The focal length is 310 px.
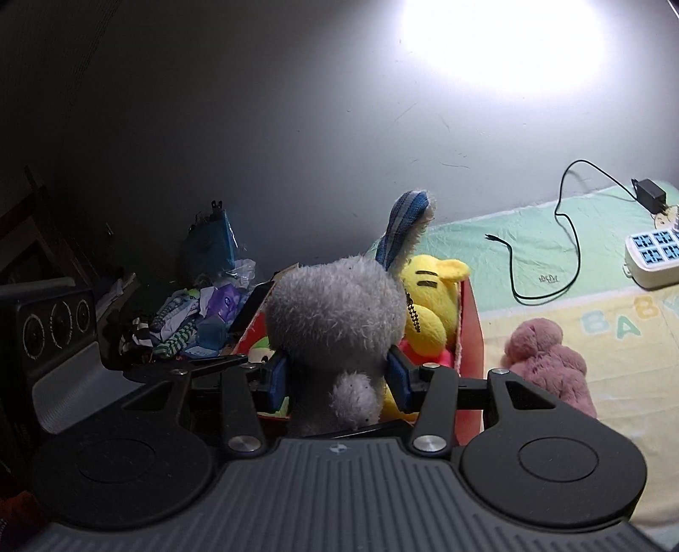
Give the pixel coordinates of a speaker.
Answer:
[55,323]

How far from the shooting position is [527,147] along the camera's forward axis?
52.8 cm

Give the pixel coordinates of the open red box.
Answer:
(470,340)

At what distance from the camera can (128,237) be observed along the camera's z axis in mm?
1348

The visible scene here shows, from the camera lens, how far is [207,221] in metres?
0.97

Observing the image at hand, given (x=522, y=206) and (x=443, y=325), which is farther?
(x=522, y=206)

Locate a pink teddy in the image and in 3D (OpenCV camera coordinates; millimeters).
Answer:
(552, 357), at (220, 84, 267)

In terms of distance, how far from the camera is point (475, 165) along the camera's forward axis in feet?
1.97

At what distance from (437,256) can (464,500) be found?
601 mm

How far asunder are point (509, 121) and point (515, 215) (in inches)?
7.78

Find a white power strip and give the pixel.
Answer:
[654, 255]

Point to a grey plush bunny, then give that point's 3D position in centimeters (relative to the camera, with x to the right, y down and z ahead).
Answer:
(335, 314), at (-0.1, 1.5, 12.2)

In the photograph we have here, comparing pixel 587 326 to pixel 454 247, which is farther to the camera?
pixel 454 247

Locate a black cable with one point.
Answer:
(579, 249)

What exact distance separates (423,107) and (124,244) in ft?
5.15

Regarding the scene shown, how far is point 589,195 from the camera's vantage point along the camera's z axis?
50.2 centimetres

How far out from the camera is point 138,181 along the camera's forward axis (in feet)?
3.50

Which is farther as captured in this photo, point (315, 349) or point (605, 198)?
point (605, 198)

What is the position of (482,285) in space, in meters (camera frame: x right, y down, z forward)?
(0.230, 0.017, 0.475)

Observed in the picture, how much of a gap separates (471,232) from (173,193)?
98.9 centimetres

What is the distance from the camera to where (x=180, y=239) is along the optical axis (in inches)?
45.48

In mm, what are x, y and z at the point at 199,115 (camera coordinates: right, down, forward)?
(-412, -470, 784)

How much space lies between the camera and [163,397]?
7.5cm
